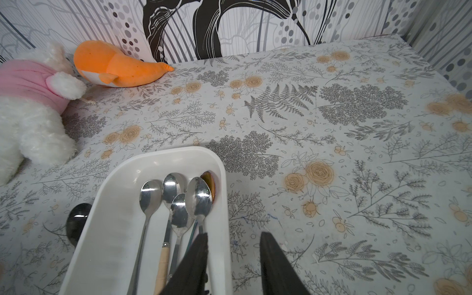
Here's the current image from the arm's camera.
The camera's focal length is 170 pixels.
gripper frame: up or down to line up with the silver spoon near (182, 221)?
down
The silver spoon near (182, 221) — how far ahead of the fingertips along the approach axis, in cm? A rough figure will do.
9
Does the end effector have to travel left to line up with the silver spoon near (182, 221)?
Yes.
